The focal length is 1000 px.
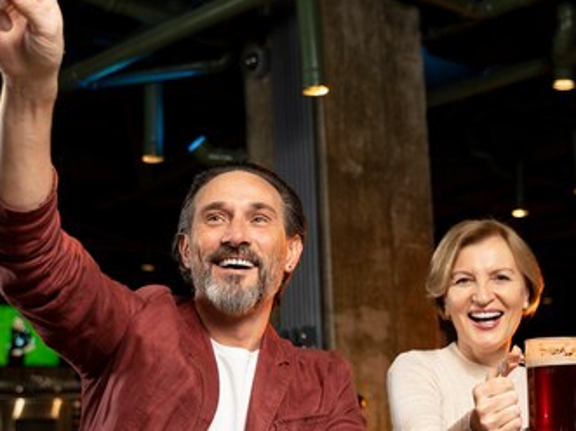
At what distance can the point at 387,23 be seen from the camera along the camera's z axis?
535 cm

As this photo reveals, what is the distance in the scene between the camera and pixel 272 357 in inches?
79.1

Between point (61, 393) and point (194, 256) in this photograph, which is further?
point (61, 393)

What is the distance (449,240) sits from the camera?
7.50 ft

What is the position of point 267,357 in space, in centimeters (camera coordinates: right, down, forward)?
(-4, 29, 200)

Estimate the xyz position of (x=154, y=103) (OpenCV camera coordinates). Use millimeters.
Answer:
(-786, -657, 5936)

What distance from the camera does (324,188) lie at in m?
4.83

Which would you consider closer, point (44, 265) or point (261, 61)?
point (44, 265)

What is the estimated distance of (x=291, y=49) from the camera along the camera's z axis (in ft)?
17.3

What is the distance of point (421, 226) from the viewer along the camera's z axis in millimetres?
5200

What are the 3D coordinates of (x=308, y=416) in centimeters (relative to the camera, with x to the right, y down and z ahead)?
(4, 39, 193)

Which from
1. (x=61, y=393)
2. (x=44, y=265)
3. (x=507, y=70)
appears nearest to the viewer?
(x=44, y=265)

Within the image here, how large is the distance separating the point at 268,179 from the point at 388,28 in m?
3.38

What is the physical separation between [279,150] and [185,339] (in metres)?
3.25

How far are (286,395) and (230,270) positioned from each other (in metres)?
0.27

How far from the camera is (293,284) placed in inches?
192

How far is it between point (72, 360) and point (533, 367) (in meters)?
0.87

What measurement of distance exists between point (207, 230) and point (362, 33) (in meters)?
3.33

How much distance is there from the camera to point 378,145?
202 inches

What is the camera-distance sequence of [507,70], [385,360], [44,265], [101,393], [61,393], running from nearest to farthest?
[44,265] < [101,393] < [385,360] < [507,70] < [61,393]

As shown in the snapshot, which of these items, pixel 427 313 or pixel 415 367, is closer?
pixel 415 367

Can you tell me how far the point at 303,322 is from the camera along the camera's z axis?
4.79 m

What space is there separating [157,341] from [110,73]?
4.23 m
